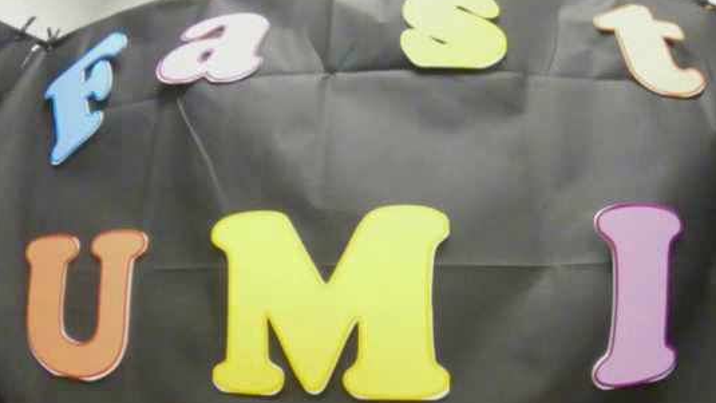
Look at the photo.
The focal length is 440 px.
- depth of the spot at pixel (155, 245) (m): 0.662
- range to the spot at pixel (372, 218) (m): 0.624
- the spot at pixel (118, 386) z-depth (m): 0.588
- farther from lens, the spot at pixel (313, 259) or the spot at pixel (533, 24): spot at pixel (533, 24)
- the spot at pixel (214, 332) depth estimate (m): 0.605
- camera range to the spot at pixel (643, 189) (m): 0.590
